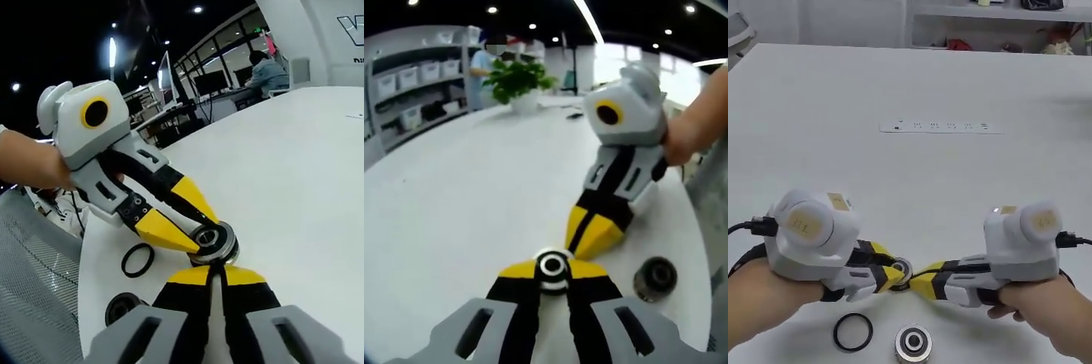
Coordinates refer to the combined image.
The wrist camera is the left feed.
Looking at the metal wheel @ 213,241 and the point at 134,268, the camera sits closer to the metal wheel @ 213,241.
The estimated depth of the point at 225,211 from the camera is 179 mm.
The point at 220,208 has a depth from the camera of 186 mm.
Of the point at 271,164 and the point at 318,57, the more distant from the viewpoint is the point at 318,57.
Of the point at 149,202 and the point at 253,183, nearest the camera position is the point at 253,183.
Measured point to point, the point at 220,208 and the metal wheel @ 213,241 are 66 mm apart.
